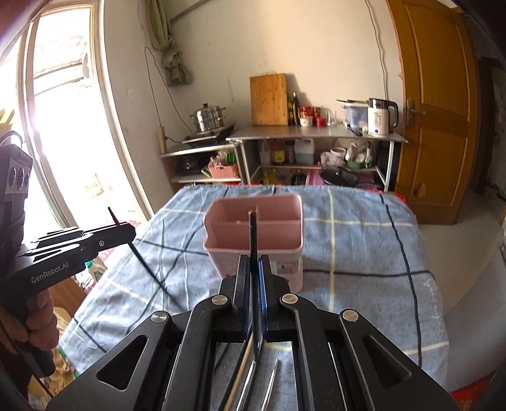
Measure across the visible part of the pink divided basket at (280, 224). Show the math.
Physical span: about 15.3 cm
Edge pixels: (204, 243), (303, 243)
Span in the image = 303 - 204 = 99 px
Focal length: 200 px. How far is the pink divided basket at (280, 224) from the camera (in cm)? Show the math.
Distance = focal length * physical span / span in the image = 200 * 15.3 / 99 = 30.9 cm
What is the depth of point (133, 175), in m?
1.312
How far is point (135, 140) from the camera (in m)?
1.218
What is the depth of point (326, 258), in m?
0.351
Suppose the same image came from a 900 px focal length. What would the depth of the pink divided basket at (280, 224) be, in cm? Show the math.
Distance = focal length * physical span / span in the image = 900 * 15.3 / 99 = 139.1 cm
